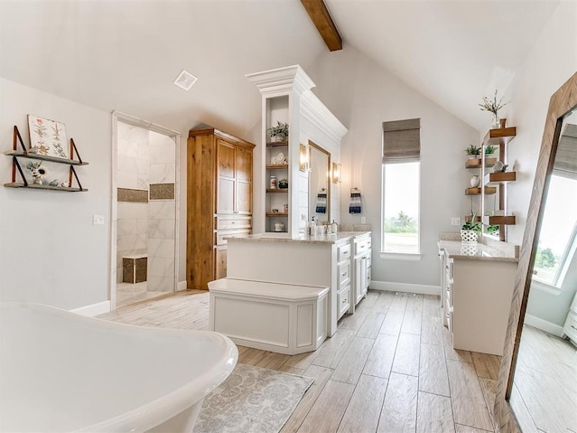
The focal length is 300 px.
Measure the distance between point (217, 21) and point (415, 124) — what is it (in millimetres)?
3128

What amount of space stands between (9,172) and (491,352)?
456 cm

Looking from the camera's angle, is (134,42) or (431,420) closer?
(431,420)

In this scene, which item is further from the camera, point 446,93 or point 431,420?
point 446,93

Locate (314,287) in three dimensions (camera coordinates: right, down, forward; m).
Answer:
(0.24, 0.66, 2.83)

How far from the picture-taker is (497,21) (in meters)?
2.15

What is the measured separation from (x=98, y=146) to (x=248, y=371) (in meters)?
3.07

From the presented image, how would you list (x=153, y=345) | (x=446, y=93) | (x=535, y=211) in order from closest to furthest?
1. (x=153, y=345)
2. (x=535, y=211)
3. (x=446, y=93)

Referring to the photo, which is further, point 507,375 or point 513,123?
point 513,123

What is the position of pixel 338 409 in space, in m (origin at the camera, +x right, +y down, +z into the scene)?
(0.29, 1.14, 1.79)

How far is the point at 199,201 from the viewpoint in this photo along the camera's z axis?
473cm

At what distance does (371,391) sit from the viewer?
1986 mm

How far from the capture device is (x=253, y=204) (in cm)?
572

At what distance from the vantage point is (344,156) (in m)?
5.10

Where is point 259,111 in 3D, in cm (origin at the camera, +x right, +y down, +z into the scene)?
(-53, -192, 555)

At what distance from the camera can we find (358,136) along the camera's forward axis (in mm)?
5002

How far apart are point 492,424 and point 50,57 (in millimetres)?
4374

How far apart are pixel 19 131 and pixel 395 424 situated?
12.7 ft

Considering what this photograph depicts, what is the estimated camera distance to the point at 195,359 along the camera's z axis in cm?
126

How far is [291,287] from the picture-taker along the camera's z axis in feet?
9.20

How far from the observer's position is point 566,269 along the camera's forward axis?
1285mm

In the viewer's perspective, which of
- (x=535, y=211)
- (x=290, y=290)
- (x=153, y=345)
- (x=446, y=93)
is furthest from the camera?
(x=446, y=93)

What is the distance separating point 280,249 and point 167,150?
289 cm
